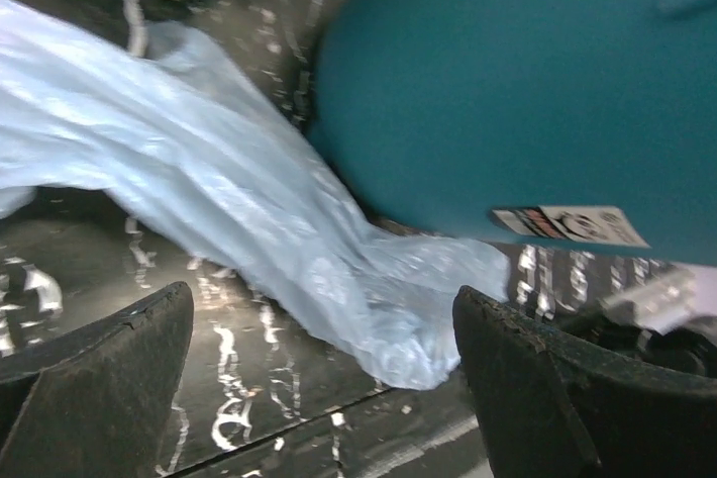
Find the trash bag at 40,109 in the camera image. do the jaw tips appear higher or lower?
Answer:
The jaw tips are lower in the camera image.
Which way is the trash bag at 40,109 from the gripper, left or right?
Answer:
The answer is left.
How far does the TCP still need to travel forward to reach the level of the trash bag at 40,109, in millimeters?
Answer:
74 mm in the pointing direction.
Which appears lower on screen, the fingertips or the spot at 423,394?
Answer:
The spot at 423,394 is lower in the shot.
